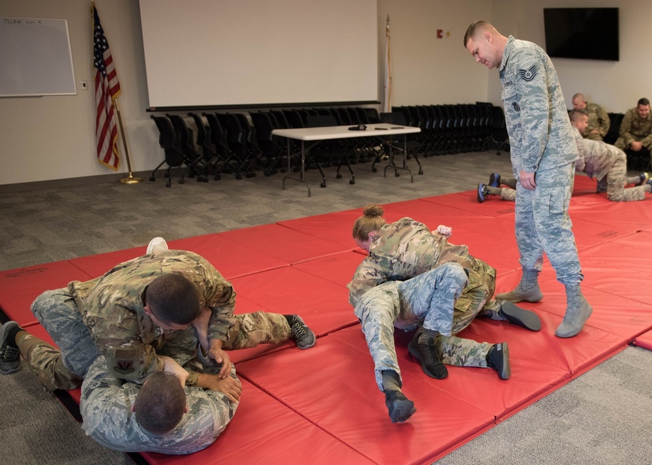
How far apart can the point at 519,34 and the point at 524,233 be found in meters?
8.96

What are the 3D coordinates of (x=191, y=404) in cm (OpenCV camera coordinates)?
(-56, 71, 240)

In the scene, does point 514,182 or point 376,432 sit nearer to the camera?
point 376,432

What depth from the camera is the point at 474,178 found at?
336 inches

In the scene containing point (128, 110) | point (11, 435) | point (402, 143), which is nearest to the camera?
point (11, 435)

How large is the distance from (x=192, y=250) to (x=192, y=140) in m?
3.78

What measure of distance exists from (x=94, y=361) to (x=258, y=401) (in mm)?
760

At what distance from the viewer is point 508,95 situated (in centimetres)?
334

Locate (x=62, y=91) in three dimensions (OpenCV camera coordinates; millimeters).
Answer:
(-3543, -1896, 7816)

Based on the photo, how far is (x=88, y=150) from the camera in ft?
26.9

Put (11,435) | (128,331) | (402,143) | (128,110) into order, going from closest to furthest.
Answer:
(128,331) → (11,435) → (128,110) → (402,143)

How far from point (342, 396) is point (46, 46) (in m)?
6.86

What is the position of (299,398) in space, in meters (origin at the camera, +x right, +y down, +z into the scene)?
(-0.13, 0.79, 2.78)

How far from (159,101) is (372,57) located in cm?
398

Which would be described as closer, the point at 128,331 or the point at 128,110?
the point at 128,331

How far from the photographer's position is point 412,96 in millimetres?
11195

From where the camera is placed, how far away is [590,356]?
3135 millimetres

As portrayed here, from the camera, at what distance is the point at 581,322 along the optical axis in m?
3.35

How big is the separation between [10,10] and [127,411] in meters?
6.86

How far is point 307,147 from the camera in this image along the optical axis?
839 centimetres

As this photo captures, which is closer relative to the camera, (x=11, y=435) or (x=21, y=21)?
(x=11, y=435)

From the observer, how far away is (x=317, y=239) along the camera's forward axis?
5.33 meters

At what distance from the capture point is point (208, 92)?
8.67m
